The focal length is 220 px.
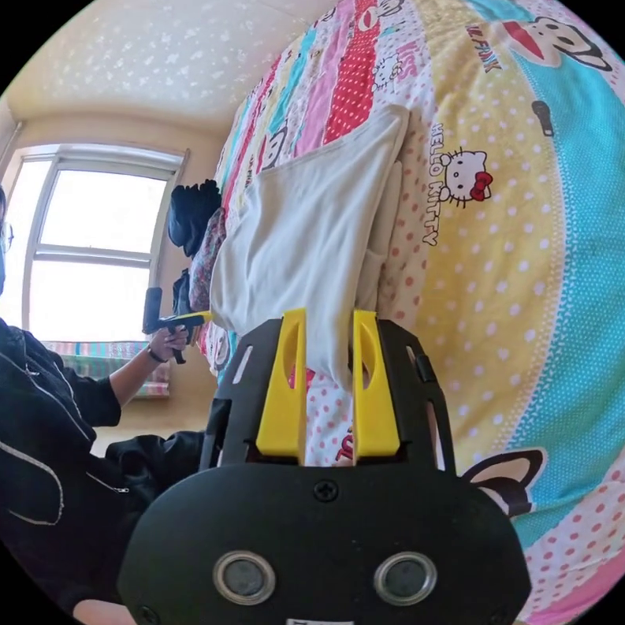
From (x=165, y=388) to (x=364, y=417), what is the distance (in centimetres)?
189.6

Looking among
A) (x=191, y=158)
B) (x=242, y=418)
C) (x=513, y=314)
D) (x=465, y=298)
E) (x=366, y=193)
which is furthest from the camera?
(x=191, y=158)

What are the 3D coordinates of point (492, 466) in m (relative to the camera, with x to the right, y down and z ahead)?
(0.123, 0.106, 0.096)

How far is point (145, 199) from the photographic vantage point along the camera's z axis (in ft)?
4.674

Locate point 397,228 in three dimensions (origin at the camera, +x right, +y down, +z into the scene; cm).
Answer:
(8.1, -8.1, 19.4)

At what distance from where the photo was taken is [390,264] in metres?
0.197

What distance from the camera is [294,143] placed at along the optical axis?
1.285 ft

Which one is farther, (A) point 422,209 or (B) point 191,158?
(B) point 191,158

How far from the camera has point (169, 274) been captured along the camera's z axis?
153.0 centimetres

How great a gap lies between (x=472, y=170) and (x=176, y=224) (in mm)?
1118

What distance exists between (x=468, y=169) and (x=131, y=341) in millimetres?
2070

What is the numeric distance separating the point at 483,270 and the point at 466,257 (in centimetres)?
1.8

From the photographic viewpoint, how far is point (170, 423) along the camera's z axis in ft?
4.707

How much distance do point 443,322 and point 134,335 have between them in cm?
208.2

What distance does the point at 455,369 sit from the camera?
13.8 centimetres

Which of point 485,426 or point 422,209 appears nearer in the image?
point 485,426

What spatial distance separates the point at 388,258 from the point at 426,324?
7.3 cm

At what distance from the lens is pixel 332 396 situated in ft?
0.759

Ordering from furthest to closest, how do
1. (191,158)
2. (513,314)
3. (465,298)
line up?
(191,158)
(465,298)
(513,314)

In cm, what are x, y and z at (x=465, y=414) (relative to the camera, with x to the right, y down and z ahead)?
(10.9, 7.3, 12.3)

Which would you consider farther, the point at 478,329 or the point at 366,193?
the point at 366,193

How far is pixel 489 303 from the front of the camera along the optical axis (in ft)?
0.398

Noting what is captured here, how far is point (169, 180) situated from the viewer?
4.847ft
